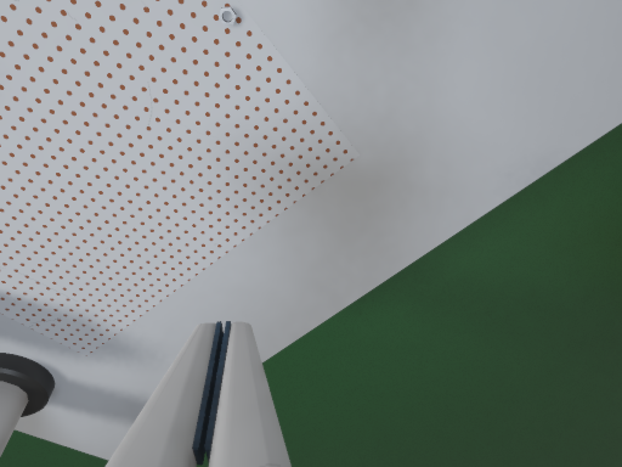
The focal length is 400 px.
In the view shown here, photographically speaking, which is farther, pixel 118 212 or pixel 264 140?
pixel 118 212

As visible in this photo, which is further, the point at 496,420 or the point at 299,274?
the point at 496,420

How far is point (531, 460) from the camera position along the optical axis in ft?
7.387

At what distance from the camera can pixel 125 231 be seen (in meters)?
0.343

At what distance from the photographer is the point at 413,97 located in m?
0.299

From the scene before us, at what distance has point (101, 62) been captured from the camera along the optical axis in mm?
265

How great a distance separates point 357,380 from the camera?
164.5 cm

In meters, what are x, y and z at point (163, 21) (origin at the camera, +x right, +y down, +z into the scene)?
(-0.093, -0.133, 0.254)

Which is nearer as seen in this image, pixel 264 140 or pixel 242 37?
pixel 242 37

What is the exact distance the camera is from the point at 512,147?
1.086 ft

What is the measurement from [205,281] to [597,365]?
1.984m

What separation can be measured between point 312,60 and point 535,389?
6.616 feet

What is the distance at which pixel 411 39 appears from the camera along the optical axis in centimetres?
27.5

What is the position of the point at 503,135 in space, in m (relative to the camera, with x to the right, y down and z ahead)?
(0.154, -0.078, 0.324)

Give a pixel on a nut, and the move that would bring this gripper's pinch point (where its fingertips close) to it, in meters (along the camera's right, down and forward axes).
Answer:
[233,15], offset (-0.025, -0.162, 0.141)

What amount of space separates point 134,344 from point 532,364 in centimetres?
174.8

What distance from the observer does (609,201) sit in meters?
1.227

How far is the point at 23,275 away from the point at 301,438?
1780 mm
